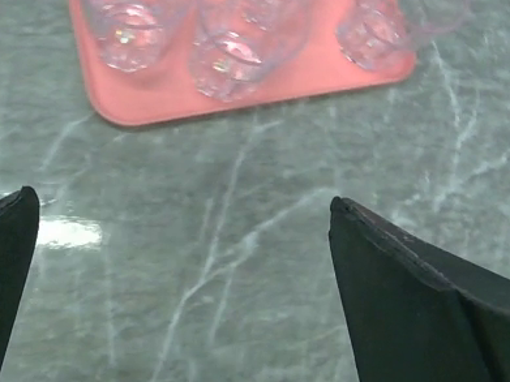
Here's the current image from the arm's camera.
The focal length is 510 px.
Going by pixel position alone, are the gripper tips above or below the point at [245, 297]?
above

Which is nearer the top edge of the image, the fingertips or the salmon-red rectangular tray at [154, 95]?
the salmon-red rectangular tray at [154, 95]

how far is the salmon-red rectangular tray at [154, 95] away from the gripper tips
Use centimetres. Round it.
28

